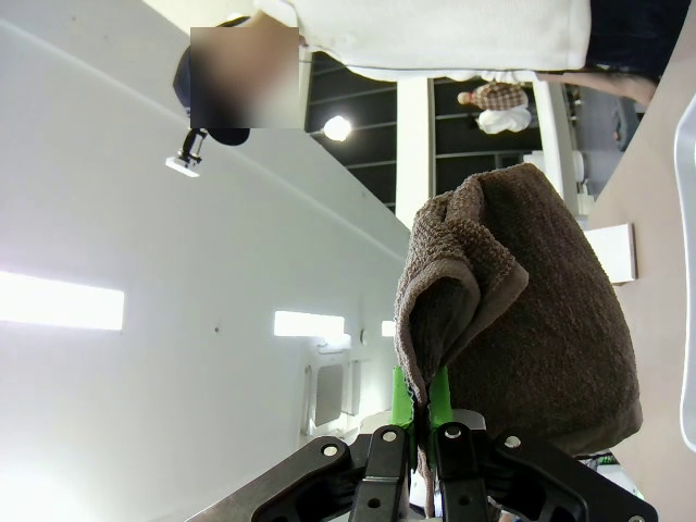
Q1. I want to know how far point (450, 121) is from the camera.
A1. From the viewpoint of this photo, point (450, 121) is 6.33 m away.

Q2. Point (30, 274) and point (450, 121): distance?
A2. Measured point to point, point (30, 274) and point (450, 121) are 6.55 m apart.

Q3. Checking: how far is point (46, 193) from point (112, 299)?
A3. Point (46, 193) and point (112, 299) are 0.55 m apart.

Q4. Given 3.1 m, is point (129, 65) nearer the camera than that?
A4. Yes

